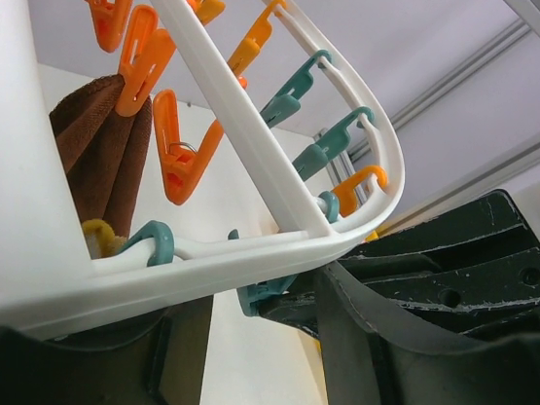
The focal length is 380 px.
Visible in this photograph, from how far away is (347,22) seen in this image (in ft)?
2.247

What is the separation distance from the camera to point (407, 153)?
3.256ft

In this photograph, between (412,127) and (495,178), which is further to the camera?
(412,127)

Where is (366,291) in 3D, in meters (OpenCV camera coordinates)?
(0.026, 0.024, 0.102)

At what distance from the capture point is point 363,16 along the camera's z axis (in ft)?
2.237

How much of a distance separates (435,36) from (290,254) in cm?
82.8

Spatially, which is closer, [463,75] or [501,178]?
[501,178]

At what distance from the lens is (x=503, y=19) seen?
0.802m

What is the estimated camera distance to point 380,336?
70 millimetres

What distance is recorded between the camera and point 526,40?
816 mm

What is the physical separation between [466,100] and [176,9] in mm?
913

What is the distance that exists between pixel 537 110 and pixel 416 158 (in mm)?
266

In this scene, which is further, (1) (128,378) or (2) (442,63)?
(2) (442,63)

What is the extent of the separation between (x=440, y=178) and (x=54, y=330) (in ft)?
3.163

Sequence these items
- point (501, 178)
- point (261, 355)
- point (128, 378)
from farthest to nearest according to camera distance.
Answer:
point (501, 178) → point (261, 355) → point (128, 378)

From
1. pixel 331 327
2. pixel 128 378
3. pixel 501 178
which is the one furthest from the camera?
pixel 501 178

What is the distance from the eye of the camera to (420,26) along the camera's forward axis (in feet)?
2.452

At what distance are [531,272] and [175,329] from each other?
0.147 m

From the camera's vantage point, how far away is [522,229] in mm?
168

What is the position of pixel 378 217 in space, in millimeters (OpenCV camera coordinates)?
(40, 6, 144)

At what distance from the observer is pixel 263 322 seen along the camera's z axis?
1.945 feet

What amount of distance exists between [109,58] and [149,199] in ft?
0.783

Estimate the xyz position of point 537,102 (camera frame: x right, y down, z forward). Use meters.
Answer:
(0.543, -0.202, 0.783)
